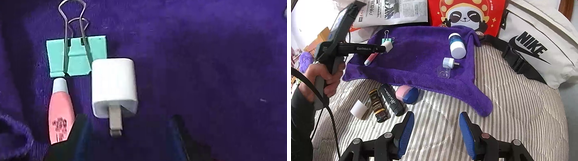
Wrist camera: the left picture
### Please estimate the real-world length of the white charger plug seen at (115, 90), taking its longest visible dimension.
4.7 cm

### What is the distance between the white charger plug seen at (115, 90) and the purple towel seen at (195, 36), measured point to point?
9.3 cm

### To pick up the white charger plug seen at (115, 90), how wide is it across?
2.6 cm

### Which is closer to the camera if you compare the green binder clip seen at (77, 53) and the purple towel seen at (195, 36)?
the green binder clip

